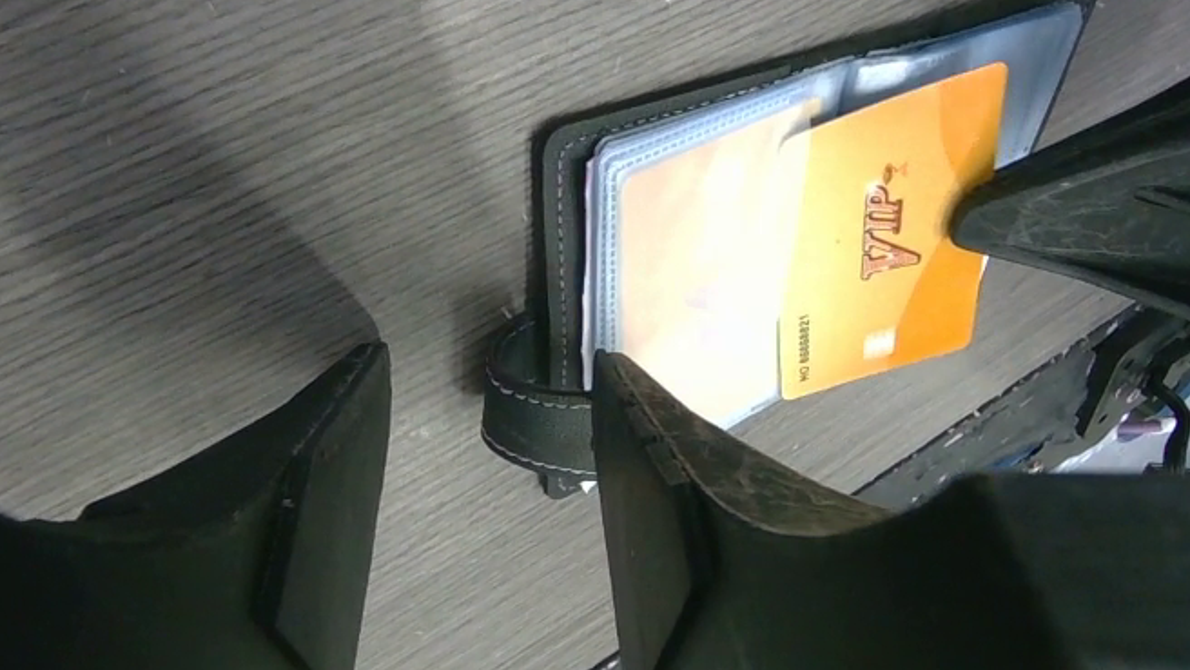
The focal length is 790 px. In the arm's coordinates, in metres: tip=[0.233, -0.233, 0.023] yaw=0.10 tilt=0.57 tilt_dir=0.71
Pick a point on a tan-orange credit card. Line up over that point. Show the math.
Tan-orange credit card: at (882, 289)
Spot straight below the gripper: (459, 331)
Error right in the image ≈ 0.112 m
Error up in the image ≈ -0.016 m, ignoring height (the point only appears above the landing spot because of the viewpoint)
Image right, in the arm's axes = (cos(yaw), sin(yaw)) = (cos(0.10), sin(0.10)) = (0.995, 0.100)
Image up, in the arm's axes = (-sin(yaw), cos(yaw)) = (-0.100, 0.995)
Move = error right × image right + error up × image up = 0.112 × (0.995, 0.100) + (-0.016) × (-0.100, 0.995) = (0.113, -0.005) m
Target = tip + move = (0.233, -0.233) + (0.113, -0.005) = (0.346, -0.238) m
Distance to move = √(0.113² + (-0.005)²) = 0.113 m
Already lined up (within 0.02 m)? 0.113 ≥ 0.02, so no
